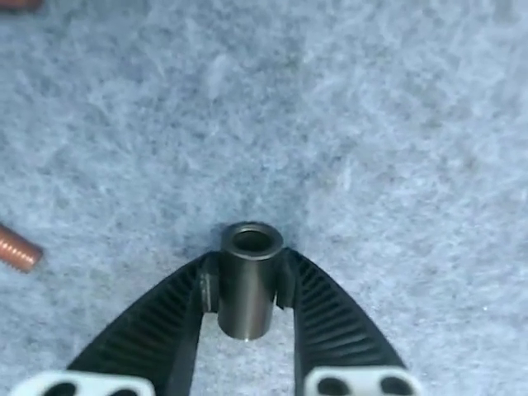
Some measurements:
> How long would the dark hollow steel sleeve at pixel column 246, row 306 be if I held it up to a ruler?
Somewhere around 38 millimetres.
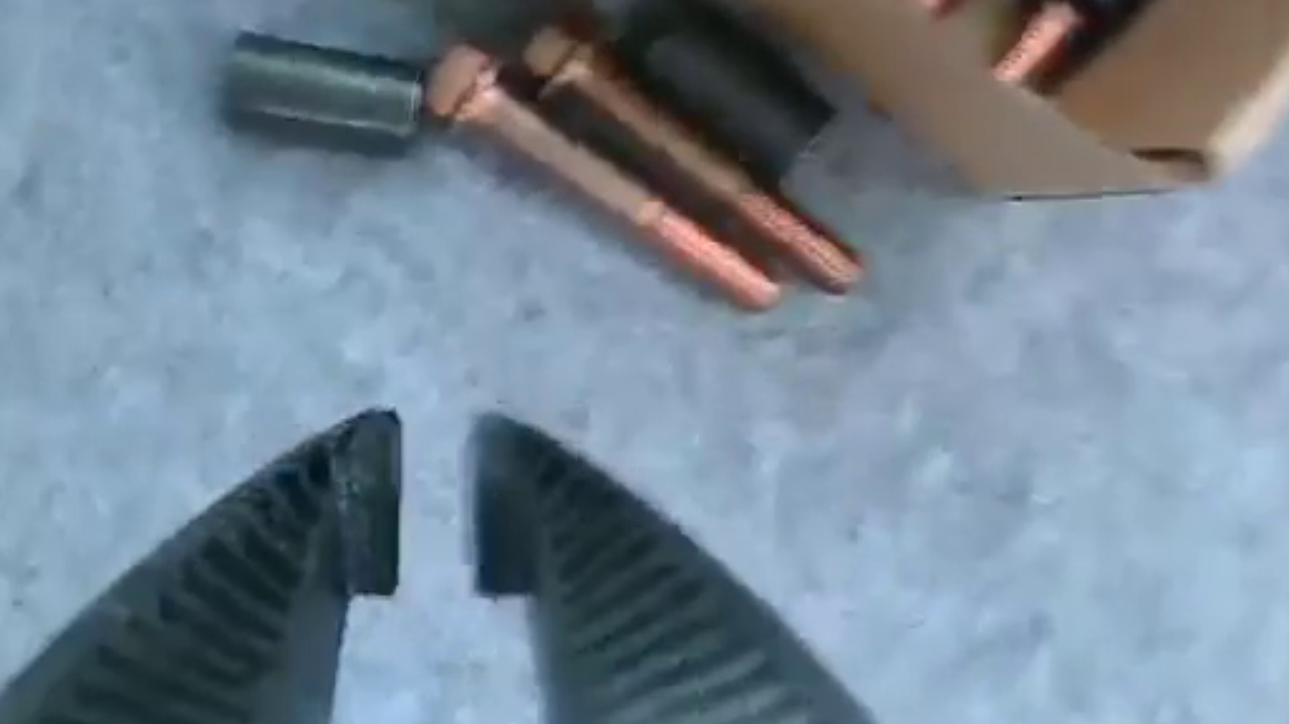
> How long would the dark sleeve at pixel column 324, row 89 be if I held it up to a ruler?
Somewhere around 38 millimetres.
